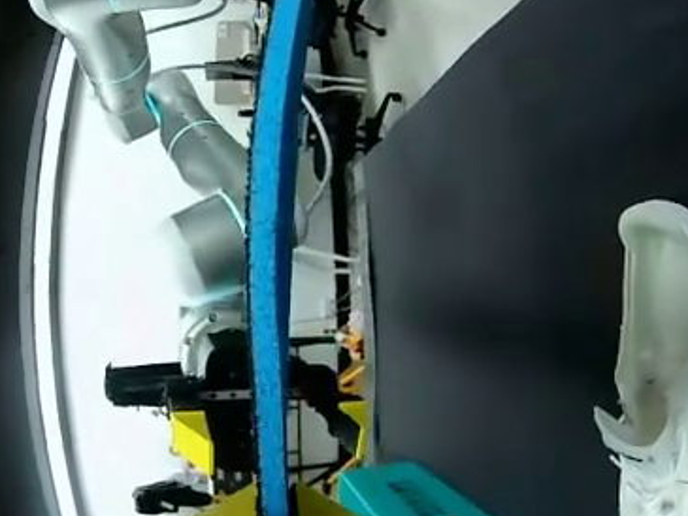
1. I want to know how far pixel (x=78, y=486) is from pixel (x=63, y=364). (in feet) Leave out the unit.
3.7
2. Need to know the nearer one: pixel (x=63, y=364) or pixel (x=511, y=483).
pixel (x=511, y=483)
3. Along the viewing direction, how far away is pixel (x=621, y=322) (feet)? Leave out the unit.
1.1
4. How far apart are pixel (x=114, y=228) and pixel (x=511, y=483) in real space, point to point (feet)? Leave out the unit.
10.6
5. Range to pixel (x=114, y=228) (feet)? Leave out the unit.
9.3
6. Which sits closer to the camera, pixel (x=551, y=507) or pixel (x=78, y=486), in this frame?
pixel (x=551, y=507)
